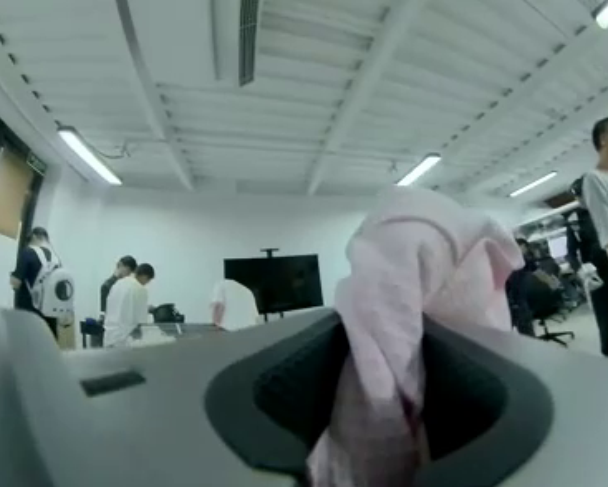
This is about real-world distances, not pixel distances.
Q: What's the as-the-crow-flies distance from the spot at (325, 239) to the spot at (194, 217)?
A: 199 centimeters
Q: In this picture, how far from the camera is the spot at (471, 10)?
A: 98 centimeters
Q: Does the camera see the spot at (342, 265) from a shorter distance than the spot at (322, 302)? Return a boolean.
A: False
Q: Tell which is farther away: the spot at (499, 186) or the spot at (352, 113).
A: The spot at (499, 186)
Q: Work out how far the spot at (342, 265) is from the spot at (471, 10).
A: 368 centimeters
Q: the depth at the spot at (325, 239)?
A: 408 centimeters
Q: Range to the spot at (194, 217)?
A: 379 centimeters
